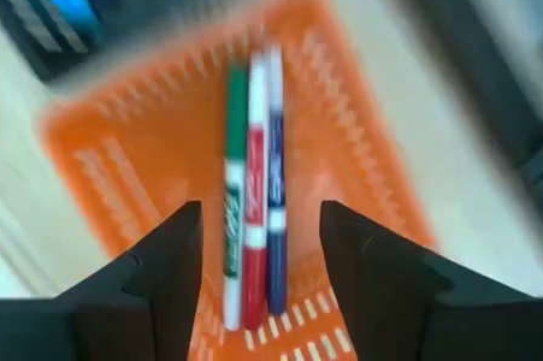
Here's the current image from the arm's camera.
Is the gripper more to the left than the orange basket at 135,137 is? No.
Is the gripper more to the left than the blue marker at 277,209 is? Yes.
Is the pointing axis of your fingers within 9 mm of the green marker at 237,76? No.
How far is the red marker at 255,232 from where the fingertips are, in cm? 8.2 cm.
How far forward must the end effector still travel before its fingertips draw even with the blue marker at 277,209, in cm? 7.2 cm.
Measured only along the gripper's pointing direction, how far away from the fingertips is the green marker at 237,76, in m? 0.091 m.
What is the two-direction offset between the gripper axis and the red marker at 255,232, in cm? 0.4 cm right, then 4.9 cm down.
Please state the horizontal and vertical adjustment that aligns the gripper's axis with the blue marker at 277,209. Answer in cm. 1.5 cm right, then 4.0 cm down.
